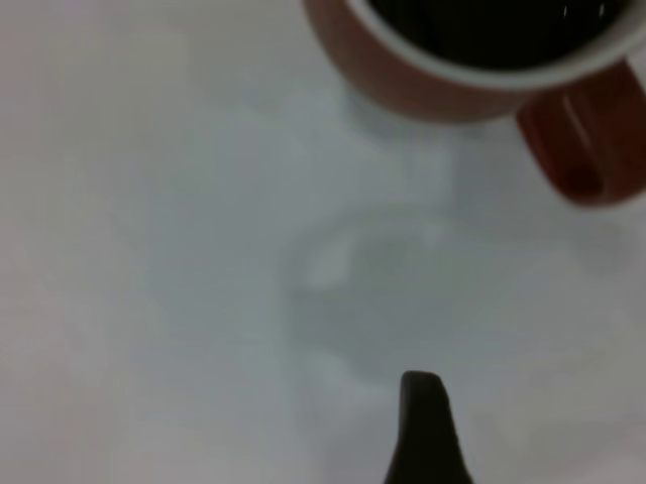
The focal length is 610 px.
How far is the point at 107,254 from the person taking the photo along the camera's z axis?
0.779ft

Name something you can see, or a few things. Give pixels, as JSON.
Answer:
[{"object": "red cup", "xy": [474, 71]}]

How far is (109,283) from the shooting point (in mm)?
240

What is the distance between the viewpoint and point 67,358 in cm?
24.6

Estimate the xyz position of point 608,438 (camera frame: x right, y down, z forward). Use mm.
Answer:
(116, 77, 248)

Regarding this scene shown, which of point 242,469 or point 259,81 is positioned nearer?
point 259,81

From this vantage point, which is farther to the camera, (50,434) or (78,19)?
(50,434)

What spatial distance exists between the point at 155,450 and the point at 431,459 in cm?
18.8

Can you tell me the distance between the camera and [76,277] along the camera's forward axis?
0.786 feet

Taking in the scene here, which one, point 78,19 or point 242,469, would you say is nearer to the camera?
point 78,19

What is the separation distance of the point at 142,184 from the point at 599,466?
0.213 metres

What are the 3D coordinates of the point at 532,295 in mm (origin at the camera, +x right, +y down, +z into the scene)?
(83, 19, 238)

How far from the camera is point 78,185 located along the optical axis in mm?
233

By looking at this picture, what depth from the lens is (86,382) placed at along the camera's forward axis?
0.812 feet

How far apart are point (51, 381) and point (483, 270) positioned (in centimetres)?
17.6

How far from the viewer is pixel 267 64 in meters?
0.223

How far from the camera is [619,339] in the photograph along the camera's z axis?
9.45 inches

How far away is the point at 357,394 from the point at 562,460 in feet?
0.285
